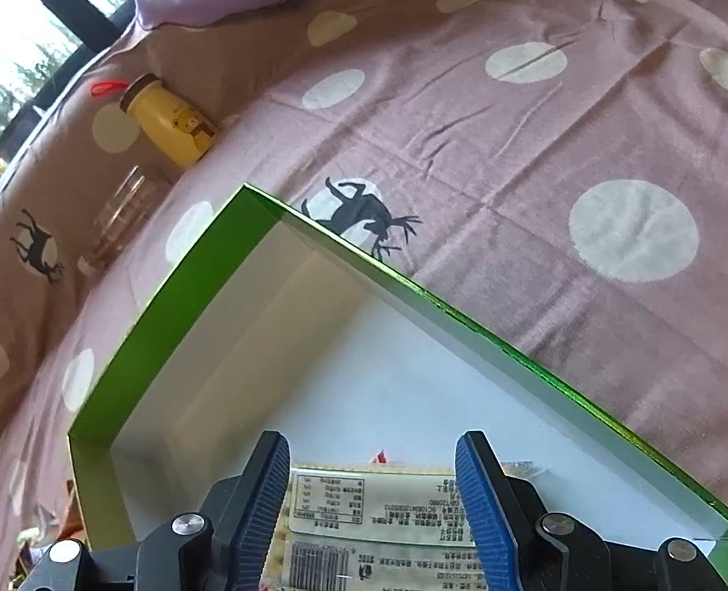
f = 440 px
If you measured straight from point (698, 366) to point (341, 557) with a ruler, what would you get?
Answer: Estimated: 170 mm.
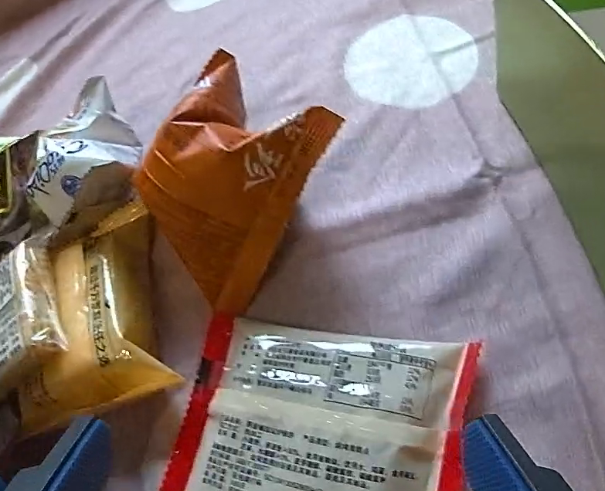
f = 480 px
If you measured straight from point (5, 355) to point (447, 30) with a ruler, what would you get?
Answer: Estimated: 254 mm.
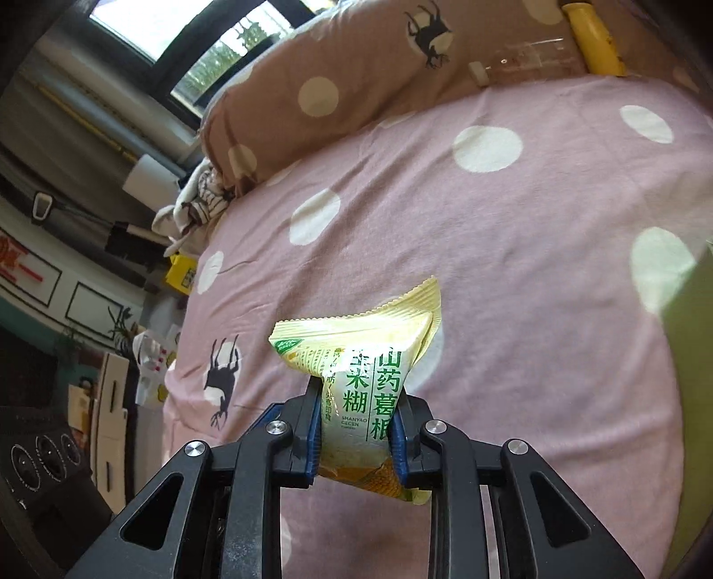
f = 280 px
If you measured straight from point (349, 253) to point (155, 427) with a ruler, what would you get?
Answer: Estimated: 1720 mm.
